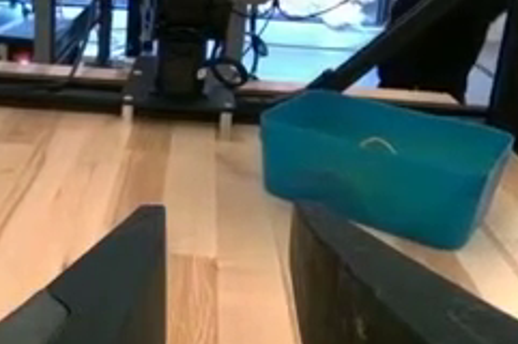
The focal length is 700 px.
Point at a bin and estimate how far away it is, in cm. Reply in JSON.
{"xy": [383, 164], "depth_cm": 52.8}
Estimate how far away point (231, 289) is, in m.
0.456
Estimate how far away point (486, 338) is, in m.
0.064
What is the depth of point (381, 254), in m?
0.085
